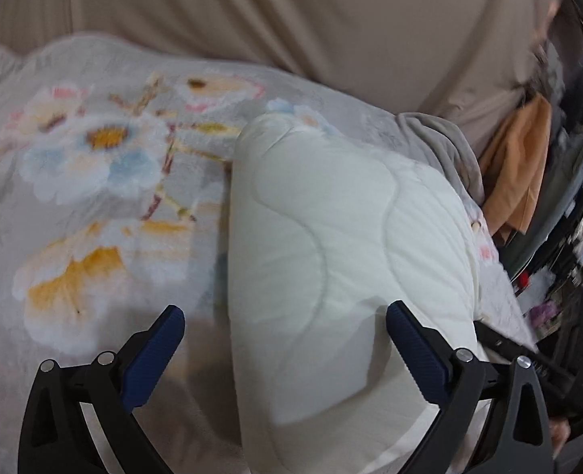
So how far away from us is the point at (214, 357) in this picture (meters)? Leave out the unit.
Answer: 0.164
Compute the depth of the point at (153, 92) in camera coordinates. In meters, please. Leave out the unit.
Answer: 0.318
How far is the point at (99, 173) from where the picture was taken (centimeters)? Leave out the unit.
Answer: 21.4
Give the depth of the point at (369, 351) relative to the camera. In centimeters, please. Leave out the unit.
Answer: 10.7
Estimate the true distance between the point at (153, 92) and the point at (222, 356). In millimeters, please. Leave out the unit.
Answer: 409
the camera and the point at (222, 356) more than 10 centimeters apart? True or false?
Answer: True
